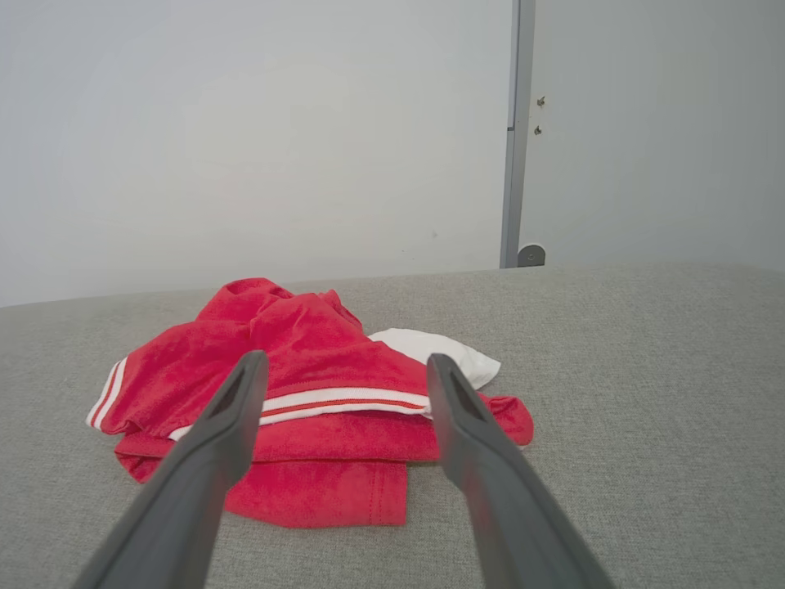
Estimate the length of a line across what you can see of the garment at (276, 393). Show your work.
Real size ~ 14.2 cm
Edge pixels: (237, 512), (309, 294)
Size in pixels = sqrt((309 - 237)**2 + (512 - 294)**2) = 230 px
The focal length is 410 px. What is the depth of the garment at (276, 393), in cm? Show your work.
Distance = focal length * real size / size in pixels = 410 * 14.2 / 230 = 25.3 cm
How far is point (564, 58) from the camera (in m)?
0.565
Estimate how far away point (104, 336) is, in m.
0.429
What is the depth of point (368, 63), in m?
0.543
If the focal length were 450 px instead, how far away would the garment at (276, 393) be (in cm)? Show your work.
Distance = focal length * real size / size in pixels = 450 * 14.2 / 230 = 27.8 cm
